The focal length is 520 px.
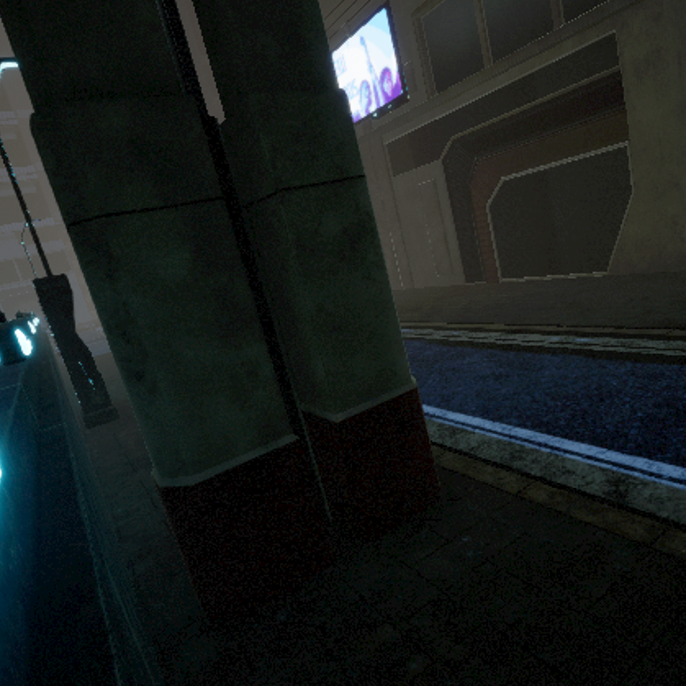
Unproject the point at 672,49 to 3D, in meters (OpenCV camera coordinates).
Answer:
(7.21, -6.42, 10.79)

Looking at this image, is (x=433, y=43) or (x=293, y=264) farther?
(x=433, y=43)

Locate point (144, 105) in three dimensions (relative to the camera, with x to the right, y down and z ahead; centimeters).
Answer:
(-119, -146, 346)

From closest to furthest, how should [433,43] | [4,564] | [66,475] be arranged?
[4,564] < [66,475] < [433,43]

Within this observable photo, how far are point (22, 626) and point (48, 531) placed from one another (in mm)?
891

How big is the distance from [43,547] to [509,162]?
15.9 metres

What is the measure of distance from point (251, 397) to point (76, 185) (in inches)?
66.2

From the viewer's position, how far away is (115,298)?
352 centimetres

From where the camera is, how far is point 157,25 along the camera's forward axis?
3.52 m

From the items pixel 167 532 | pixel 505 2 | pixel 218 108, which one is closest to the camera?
pixel 167 532

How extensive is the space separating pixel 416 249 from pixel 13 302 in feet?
201

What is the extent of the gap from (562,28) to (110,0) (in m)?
12.8

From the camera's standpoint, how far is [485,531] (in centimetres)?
405

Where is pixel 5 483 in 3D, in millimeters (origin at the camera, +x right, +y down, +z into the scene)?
(-1071, 457, 1835)

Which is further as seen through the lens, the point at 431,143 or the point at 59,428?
the point at 431,143

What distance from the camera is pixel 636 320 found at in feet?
28.2

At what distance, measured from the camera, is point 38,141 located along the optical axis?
3.44 meters

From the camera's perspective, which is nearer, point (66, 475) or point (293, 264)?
point (66, 475)

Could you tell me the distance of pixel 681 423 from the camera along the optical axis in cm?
482

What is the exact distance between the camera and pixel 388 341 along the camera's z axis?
436cm

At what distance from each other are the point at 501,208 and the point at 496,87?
11.3ft

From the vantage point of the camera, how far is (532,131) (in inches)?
567

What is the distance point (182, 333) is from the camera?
11.9ft
